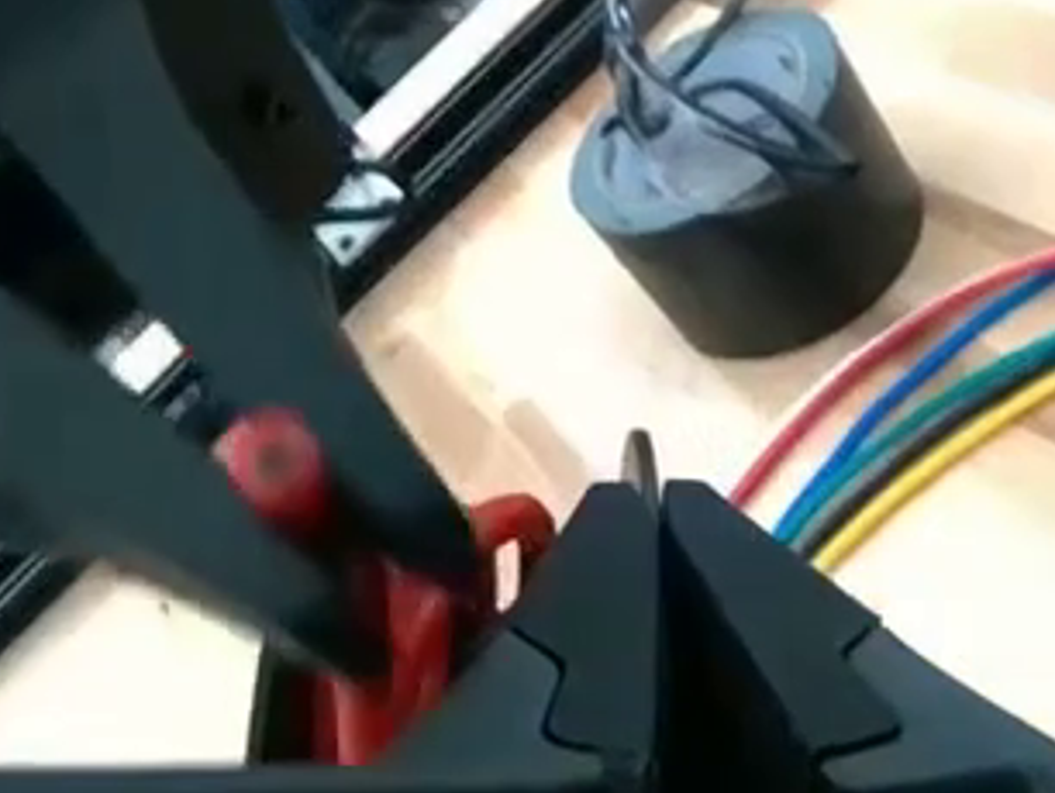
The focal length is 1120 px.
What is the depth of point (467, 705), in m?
0.062
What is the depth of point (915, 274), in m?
0.384
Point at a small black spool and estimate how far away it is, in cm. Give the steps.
Location: (760, 246)
Endpoints: (635, 278), (876, 111)
Size in pixels = √((876 − 635)² + (278 − 111)²) = 293 px
Real size ≈ 9.8 cm
Depth = focal length × real size / size in pixels = 1120 × 9.8 / 293 = 37.5 cm
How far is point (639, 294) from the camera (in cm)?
46.7
